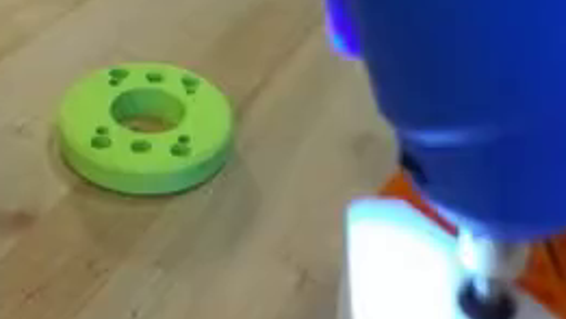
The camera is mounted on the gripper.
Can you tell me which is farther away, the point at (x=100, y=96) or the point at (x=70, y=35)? The point at (x=70, y=35).
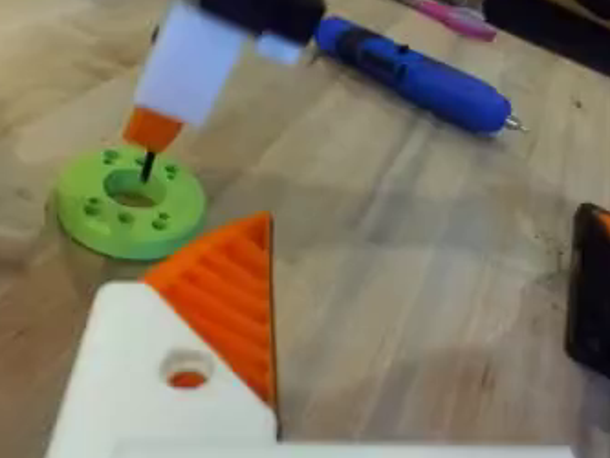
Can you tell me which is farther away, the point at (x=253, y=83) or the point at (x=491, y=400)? The point at (x=253, y=83).
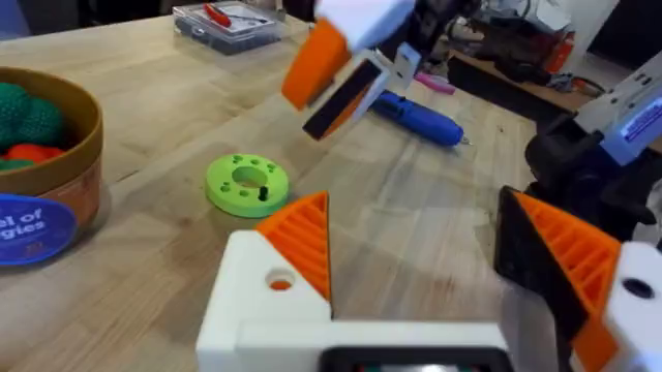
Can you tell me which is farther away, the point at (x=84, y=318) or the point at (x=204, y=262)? The point at (x=204, y=262).
